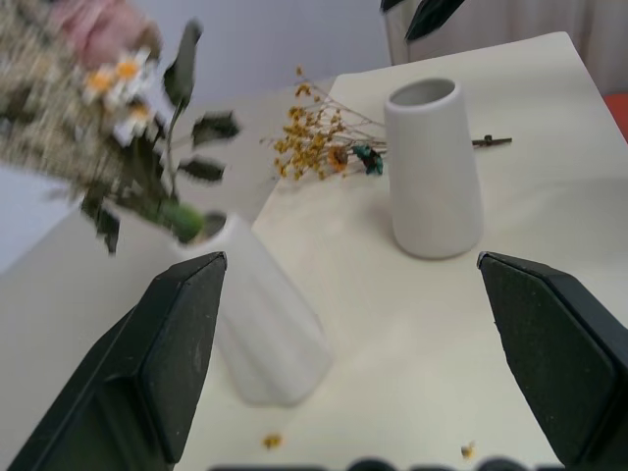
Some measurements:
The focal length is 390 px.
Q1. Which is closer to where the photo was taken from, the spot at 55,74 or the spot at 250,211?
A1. the spot at 55,74

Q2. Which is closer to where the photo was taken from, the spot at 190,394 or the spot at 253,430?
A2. the spot at 190,394

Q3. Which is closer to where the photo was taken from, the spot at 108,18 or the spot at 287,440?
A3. the spot at 108,18

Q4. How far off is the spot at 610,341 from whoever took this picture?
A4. around 2.4in

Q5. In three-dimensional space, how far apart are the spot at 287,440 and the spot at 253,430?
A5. around 1.1in

